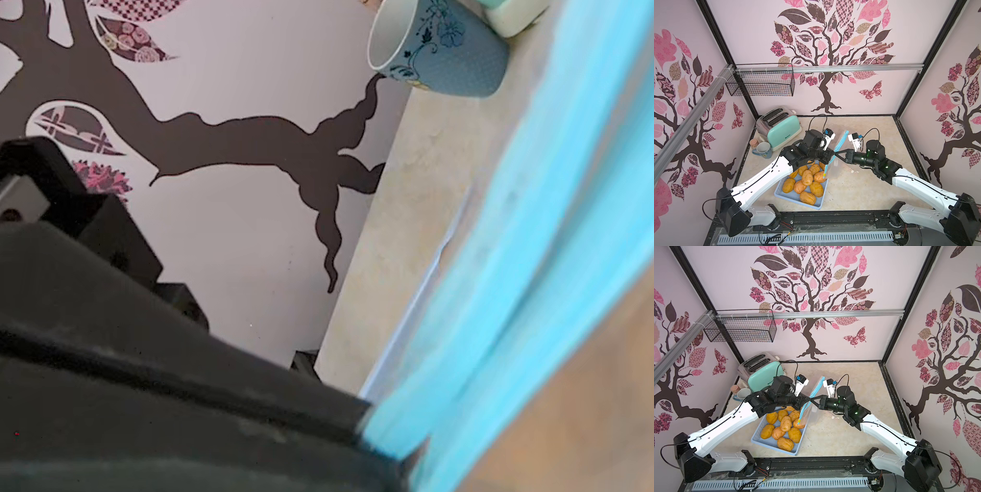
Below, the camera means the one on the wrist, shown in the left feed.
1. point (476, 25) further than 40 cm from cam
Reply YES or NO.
YES
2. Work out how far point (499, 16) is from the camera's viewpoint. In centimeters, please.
The camera is 49.3 cm from point (499, 16).
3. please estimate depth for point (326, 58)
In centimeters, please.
71.9 cm.
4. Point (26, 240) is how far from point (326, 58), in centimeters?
62.5 cm or so.
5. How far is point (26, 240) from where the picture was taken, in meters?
The camera is 0.128 m from point (26, 240).
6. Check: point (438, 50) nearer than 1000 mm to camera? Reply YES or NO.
YES
